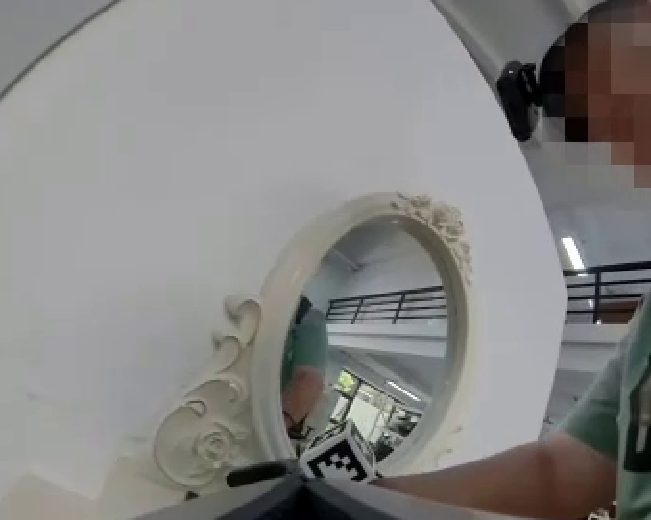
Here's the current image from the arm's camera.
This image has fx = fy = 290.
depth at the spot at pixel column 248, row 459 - 0.372m
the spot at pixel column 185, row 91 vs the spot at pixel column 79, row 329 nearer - The spot at pixel column 79, row 329
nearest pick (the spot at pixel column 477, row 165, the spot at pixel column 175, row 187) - The spot at pixel column 175, row 187
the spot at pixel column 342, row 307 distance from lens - 0.581m
